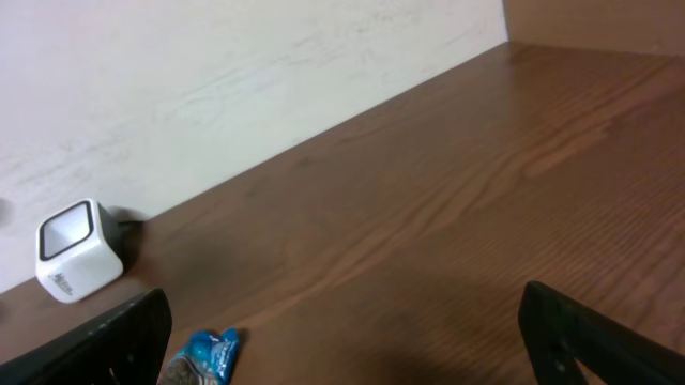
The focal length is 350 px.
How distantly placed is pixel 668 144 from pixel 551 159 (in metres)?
0.091

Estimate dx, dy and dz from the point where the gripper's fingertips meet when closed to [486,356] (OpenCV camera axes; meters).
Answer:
(0.095, 0.072, 0.128)

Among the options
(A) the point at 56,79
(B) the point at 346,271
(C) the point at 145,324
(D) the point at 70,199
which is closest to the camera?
(C) the point at 145,324

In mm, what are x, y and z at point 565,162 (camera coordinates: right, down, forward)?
(224, -29, 341)

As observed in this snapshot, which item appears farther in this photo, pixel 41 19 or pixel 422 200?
pixel 41 19

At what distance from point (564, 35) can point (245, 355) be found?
24.93 inches

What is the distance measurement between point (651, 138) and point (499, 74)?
10.68 inches

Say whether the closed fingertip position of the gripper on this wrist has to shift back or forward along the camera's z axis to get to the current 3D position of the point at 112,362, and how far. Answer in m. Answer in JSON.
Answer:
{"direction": "back", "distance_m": 0.023}

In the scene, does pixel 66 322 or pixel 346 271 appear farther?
pixel 66 322

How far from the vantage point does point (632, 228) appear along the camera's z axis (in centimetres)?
25.8

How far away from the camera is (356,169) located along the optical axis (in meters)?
0.475

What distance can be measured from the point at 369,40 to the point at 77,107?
45.2 centimetres

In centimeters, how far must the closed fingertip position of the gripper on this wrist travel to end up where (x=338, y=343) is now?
19.3

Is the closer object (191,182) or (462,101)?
(462,101)

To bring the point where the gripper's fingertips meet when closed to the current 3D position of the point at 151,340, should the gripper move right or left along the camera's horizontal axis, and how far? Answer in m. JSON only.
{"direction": "left", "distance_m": 0.046}

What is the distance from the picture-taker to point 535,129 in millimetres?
402

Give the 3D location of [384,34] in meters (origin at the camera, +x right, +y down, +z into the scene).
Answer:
(0.076, -0.262, 0.580)

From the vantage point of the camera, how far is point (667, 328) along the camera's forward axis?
0.200 m

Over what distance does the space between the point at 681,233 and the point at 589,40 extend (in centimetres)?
39.4

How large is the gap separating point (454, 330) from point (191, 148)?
482mm

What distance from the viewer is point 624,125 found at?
0.354m

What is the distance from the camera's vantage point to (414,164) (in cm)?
43.4

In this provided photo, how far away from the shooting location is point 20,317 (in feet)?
1.572

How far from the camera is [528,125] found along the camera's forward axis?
0.414 metres

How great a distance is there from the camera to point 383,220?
0.369 m

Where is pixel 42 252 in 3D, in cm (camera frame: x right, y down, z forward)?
(-39.3, 8.2, 45.5)

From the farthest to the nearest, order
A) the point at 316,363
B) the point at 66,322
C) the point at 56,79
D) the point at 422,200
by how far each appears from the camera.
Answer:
1. the point at 56,79
2. the point at 66,322
3. the point at 422,200
4. the point at 316,363
